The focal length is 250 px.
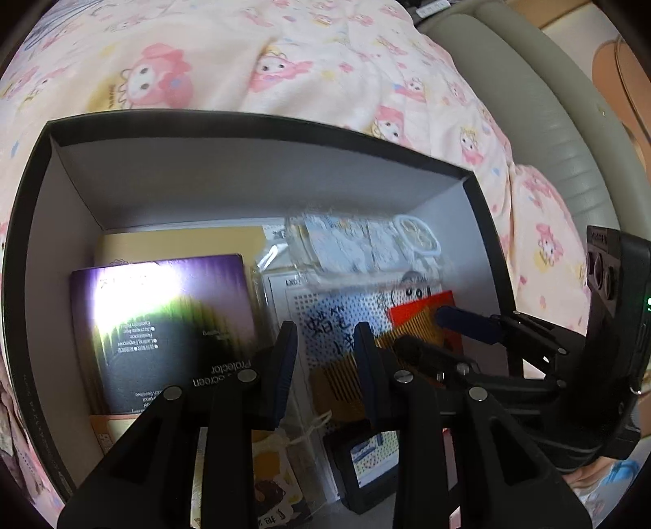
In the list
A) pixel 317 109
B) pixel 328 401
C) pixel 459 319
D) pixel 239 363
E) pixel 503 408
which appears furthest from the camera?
pixel 317 109

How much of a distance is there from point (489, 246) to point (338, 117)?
20.4cm

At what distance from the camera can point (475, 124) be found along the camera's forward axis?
0.389 m

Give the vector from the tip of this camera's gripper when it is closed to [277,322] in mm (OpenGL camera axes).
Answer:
(-26, 2, -9)

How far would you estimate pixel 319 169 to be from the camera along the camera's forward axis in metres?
0.142

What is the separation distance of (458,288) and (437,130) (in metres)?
0.294

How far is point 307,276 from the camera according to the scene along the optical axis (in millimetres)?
153

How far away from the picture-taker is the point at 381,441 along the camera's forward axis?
0.151 m

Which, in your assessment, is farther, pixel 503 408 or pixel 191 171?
pixel 191 171

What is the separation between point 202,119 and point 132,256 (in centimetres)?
9.1

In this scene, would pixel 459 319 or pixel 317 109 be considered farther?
pixel 317 109

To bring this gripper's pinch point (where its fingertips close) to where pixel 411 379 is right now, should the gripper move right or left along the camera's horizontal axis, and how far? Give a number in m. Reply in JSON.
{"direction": "right", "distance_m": 0.030}

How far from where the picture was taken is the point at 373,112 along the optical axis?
0.274 m

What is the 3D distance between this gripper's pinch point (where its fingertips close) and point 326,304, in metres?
0.029

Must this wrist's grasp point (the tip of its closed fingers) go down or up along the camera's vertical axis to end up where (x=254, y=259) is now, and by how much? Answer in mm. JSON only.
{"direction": "up", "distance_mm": 38}

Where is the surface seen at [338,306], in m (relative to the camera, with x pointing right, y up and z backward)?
(0.010, -0.027, -0.162)

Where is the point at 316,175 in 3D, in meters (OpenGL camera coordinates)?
(-0.004, 0.055, -0.147)

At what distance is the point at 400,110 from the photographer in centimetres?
31.2

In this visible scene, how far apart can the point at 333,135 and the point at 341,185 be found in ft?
0.173

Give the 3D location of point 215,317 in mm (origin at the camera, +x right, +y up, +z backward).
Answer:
(-55, -27, -117)

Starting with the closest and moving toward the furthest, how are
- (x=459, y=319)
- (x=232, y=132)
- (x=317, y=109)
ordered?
1. (x=232, y=132)
2. (x=459, y=319)
3. (x=317, y=109)

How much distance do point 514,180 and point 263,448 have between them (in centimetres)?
57.0

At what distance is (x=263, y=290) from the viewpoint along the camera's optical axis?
0.466 feet

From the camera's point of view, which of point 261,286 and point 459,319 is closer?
point 261,286

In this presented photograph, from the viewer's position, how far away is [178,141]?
87 millimetres

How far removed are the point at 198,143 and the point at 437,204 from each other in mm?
219

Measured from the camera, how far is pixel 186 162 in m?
0.102
